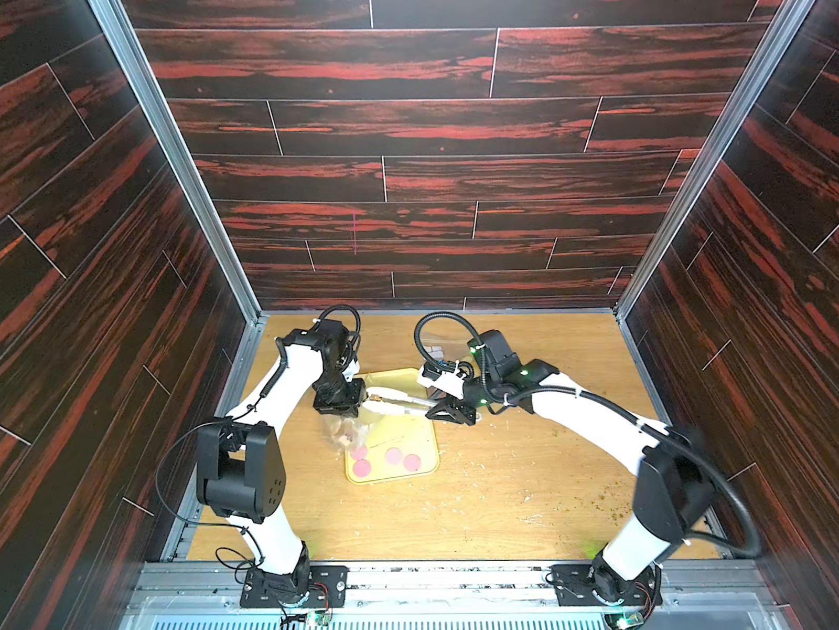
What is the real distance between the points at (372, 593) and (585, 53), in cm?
110.7
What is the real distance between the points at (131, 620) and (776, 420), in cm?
127.4
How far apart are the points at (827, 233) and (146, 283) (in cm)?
121.7
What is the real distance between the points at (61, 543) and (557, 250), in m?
1.19
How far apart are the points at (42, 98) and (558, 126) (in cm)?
88.8
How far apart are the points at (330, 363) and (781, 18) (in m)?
0.99
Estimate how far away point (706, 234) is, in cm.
88.5
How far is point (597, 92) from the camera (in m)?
0.76
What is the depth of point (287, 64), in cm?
72.9
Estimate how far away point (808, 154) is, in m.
0.65
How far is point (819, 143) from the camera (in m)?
0.64
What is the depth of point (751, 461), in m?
0.77
